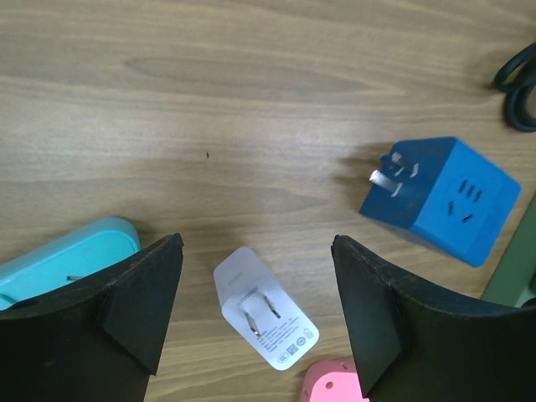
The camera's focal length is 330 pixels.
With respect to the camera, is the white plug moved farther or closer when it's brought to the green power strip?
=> Farther
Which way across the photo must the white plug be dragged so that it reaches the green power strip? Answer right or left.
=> Right
